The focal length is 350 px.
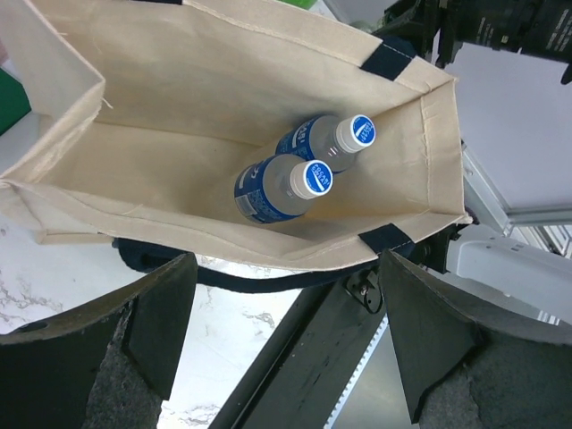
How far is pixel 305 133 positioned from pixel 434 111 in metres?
0.123

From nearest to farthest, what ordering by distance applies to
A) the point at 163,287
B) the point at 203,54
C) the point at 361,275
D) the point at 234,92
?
the point at 163,287 < the point at 203,54 < the point at 234,92 < the point at 361,275

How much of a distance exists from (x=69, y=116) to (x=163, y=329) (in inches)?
4.51

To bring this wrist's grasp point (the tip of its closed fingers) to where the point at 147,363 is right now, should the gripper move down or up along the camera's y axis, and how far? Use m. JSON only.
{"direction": "down", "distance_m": 0.023}

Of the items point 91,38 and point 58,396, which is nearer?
point 58,396

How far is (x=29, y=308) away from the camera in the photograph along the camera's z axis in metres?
0.353

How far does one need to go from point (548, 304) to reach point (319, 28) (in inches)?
13.93

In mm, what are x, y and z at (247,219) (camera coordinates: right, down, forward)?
(-51, 4, 405)

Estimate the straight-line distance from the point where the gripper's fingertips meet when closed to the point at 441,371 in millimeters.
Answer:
76

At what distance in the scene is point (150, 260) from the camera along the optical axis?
19.2 centimetres

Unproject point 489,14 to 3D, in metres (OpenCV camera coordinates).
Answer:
(0.174, -0.176, 0.303)

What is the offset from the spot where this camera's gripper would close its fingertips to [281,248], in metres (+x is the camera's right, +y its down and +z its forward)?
(-0.005, 0.006, 0.117)

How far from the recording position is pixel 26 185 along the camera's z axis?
15.0cm

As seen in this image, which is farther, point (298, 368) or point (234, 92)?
point (298, 368)

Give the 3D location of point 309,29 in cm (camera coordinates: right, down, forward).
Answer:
(1.3, -13.3, 24.8)

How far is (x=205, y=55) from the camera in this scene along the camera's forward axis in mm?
275

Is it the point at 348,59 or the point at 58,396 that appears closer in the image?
the point at 58,396

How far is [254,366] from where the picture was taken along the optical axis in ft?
1.541

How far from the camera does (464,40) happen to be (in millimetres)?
332

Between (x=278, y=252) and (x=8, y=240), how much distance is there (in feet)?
0.956

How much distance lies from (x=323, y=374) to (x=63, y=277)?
1.192 feet

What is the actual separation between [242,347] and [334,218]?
8.21 inches

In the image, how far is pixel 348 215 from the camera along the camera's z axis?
0.410 meters

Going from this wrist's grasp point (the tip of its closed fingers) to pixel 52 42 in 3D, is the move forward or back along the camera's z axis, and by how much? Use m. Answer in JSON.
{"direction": "forward", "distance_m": 0.022}

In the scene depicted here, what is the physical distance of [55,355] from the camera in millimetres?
60

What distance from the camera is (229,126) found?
423mm

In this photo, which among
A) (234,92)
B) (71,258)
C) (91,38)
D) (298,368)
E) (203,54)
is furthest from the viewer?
(298,368)
